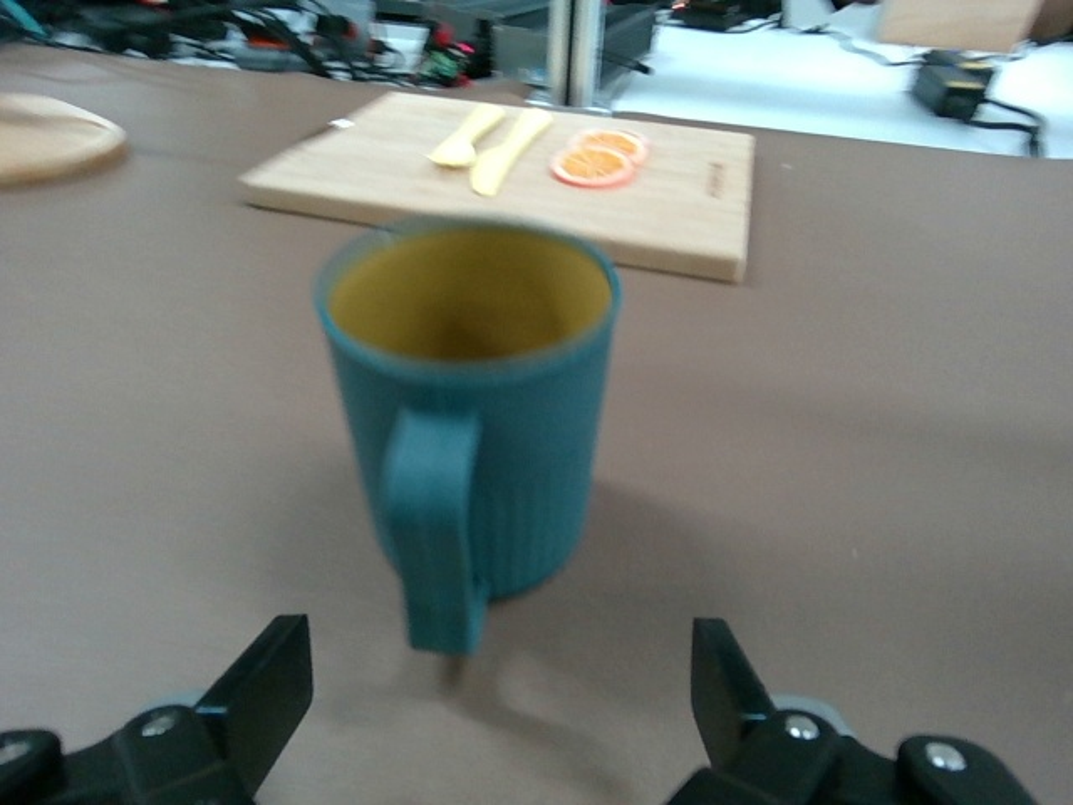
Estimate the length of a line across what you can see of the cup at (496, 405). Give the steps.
Real size ≈ 12.0 cm
Endpoints: (447, 218), (543, 581)
Size in the image = √((543 - 447)² + (581 - 218)²) = 375 px
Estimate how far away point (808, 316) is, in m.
0.35
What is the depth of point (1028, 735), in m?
0.18
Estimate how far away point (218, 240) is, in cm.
39.9
